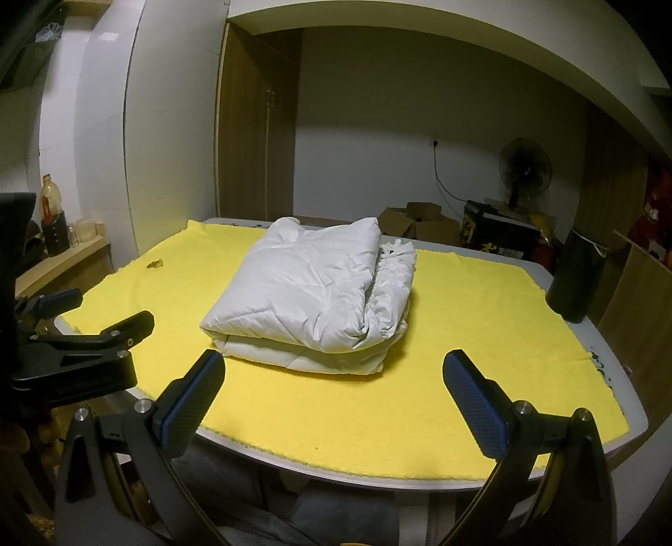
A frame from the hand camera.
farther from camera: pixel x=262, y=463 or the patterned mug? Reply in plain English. I don't see any patterned mug in this image.
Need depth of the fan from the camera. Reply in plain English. Maybe 133.5 cm.
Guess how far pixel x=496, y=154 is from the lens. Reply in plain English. Roughly 159.5 cm.
